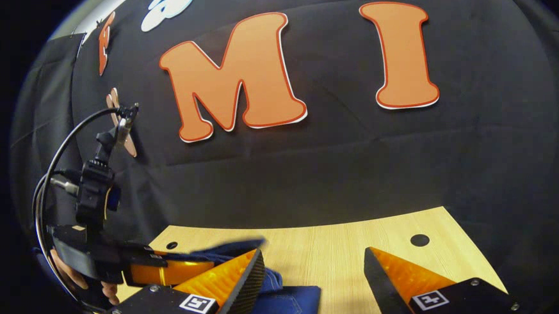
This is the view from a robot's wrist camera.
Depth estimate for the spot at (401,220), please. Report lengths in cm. 48 cm, roughly.
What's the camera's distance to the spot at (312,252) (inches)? Close to 18 in.
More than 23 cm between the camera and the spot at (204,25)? yes
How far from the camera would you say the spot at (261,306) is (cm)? 31 cm.
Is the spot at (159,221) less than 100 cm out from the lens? yes
